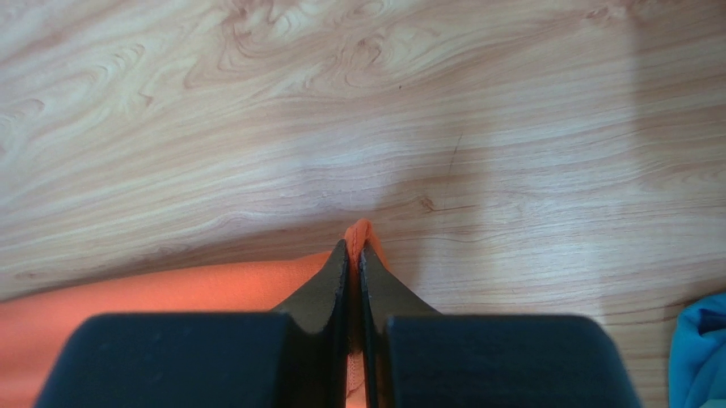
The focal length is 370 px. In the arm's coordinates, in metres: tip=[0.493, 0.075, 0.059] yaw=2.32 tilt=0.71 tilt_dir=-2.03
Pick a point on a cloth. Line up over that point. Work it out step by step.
Cloth: pixel (245, 287)
Spot straight below the gripper: (380, 220)
Error right in the image: about -0.077 m
Error up in the image: about -0.043 m
Image right, in the arm's axes = (cos(yaw), sin(yaw)) = (cos(2.32), sin(2.32)) = (-0.681, 0.732)
Image up, in the arm's axes = (-sin(yaw), cos(yaw)) = (-0.732, -0.681)
Move = error right * image right + error up * image up = -0.077 * (-0.681, 0.732) + (-0.043) * (-0.732, -0.681) = (0.084, -0.027) m
Goal = tip + move = (0.493, 0.075) + (0.084, -0.027) = (0.577, 0.048) m
Length of the move = sqrt(0.084^2 + (-0.027)^2) = 0.088 m
Lined up before moving (within 0.02 m)? 0.088 >= 0.02, so no
